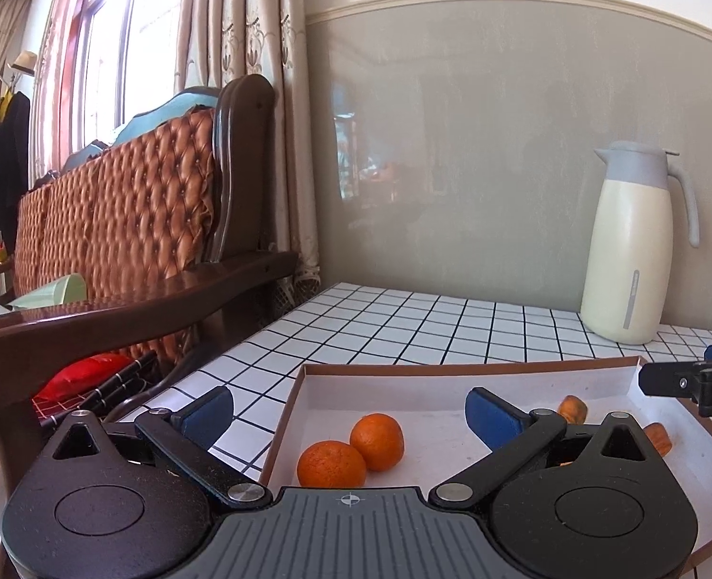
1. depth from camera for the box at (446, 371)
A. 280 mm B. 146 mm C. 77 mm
A.
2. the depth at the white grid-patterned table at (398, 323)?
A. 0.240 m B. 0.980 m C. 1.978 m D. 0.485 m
D.
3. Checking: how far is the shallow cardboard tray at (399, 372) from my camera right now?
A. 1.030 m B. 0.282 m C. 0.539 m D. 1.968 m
B.
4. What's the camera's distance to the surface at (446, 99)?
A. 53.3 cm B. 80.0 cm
A.
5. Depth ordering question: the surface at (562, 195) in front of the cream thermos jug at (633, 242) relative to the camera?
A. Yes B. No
B.
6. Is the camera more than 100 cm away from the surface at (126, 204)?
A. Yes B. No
B.
